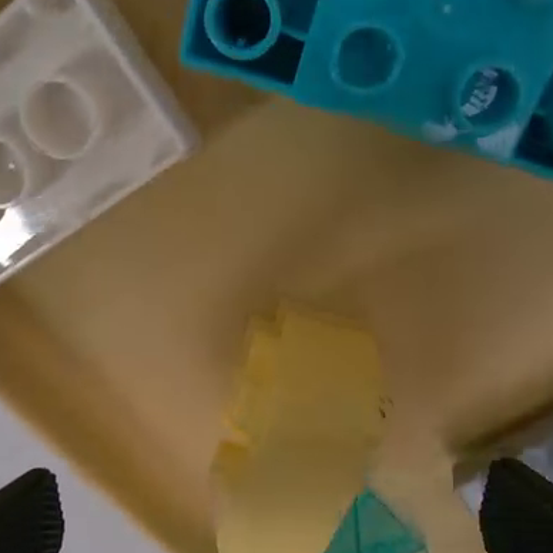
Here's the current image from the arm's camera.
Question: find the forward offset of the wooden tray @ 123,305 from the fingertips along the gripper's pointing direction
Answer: Approx. 3.9 cm

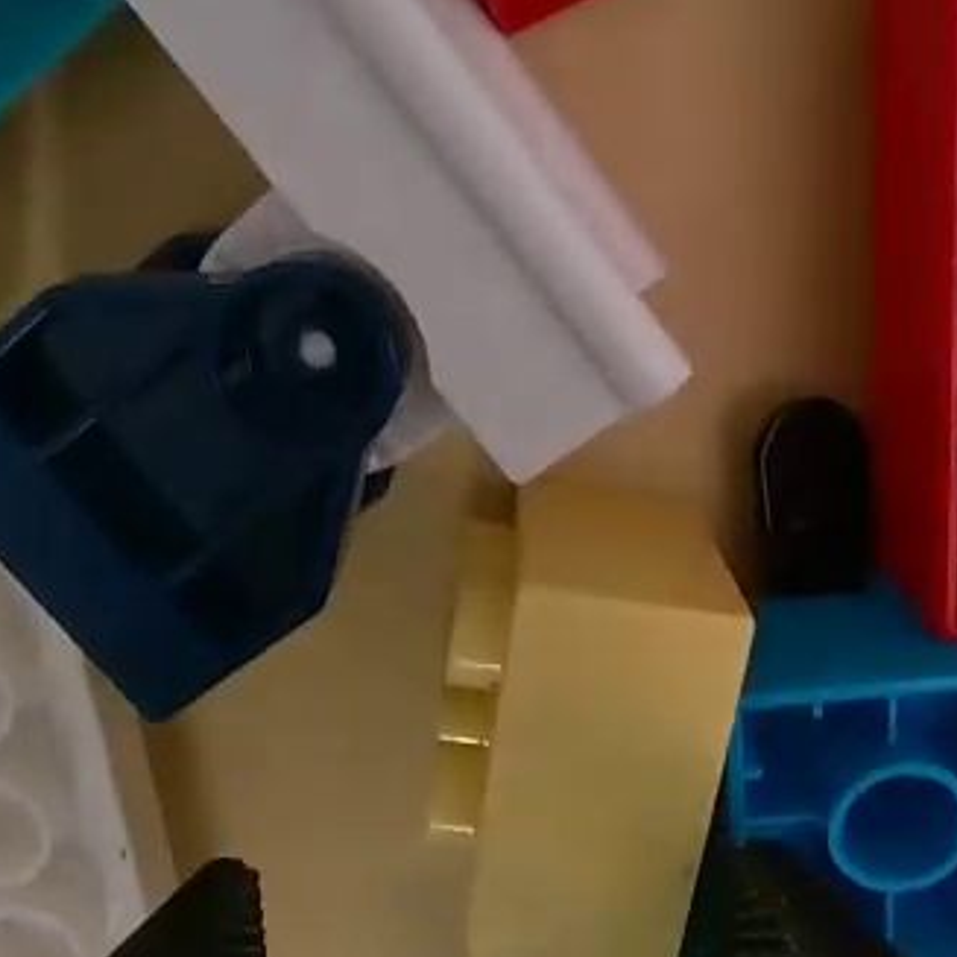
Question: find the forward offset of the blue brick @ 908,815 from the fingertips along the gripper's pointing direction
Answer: Approx. 1.7 cm

